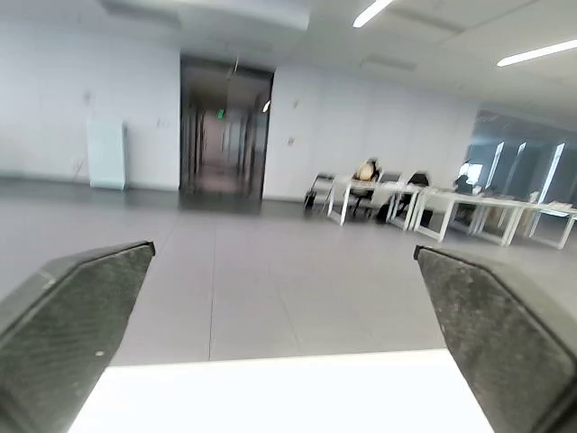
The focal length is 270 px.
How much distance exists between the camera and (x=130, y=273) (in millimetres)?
86

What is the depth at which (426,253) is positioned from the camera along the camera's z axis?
0.09m

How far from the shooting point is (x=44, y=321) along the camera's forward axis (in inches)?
2.16

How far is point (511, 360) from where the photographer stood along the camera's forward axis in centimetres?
5.7

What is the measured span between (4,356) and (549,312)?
0.10 m

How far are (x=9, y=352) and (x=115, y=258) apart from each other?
34mm

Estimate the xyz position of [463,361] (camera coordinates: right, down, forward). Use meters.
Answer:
(0.047, 0.035, 0.074)

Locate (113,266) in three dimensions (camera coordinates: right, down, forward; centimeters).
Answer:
(-4.9, 1.0, 7.7)

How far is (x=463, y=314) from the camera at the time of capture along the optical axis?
2.88 inches

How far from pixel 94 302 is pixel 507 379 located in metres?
0.10

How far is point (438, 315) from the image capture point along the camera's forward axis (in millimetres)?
85

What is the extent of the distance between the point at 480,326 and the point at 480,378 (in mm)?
13

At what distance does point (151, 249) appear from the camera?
0.10 metres

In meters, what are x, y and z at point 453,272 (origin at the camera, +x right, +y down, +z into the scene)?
(0.047, 0.012, 0.078)

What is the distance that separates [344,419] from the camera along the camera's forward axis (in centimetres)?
32.6

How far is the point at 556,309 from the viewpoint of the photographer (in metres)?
0.05

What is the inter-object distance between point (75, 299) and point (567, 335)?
0.327 feet

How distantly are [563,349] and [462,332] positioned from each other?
29mm
